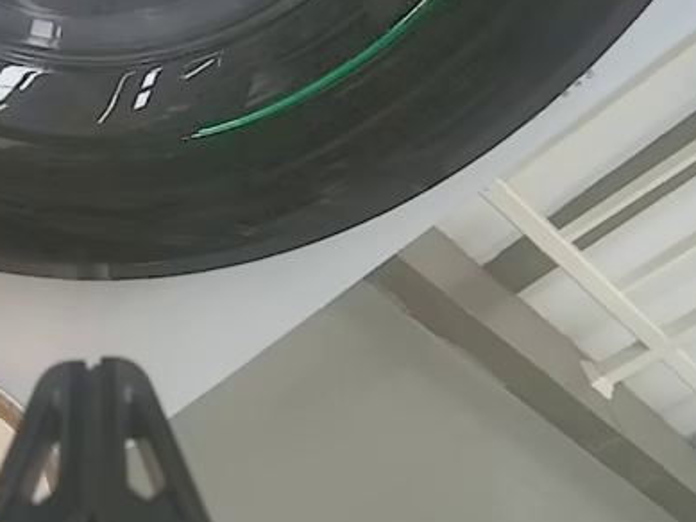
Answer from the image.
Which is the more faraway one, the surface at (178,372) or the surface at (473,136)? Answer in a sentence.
Measured from the camera, the farther of the surface at (178,372) and the surface at (473,136) is the surface at (178,372).

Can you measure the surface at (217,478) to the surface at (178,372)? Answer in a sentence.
The distance of the surface at (217,478) from the surface at (178,372) is about 17.4 inches.

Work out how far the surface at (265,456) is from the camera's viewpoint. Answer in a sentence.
From the lens, the surface at (265,456) is about 41.3 inches away.

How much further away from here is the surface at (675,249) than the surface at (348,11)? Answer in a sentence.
The range offset of the surface at (675,249) beyond the surface at (348,11) is 52.9 inches.

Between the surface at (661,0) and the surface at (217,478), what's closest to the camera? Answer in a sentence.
Between the surface at (661,0) and the surface at (217,478), the one that comes first in depth is the surface at (661,0).

